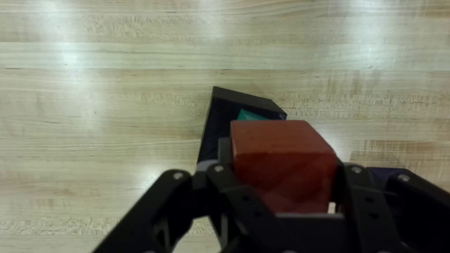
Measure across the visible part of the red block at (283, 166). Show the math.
True span ≈ 5.2 cm
Endpoints: (233, 166), (335, 166)
Apparent span = 335 - 233 = 102 px
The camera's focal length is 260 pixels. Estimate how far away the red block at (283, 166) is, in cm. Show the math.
Distance from the camera = focal length × true span / apparent span = 260 × 5.2 / 102 = 13.3 cm
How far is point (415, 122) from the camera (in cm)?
29.2
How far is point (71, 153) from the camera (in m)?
0.303
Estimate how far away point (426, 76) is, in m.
0.277
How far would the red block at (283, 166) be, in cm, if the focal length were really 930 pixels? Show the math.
Distance from the camera = focal length × true span / apparent span = 930 × 5.2 / 102 = 47.4 cm
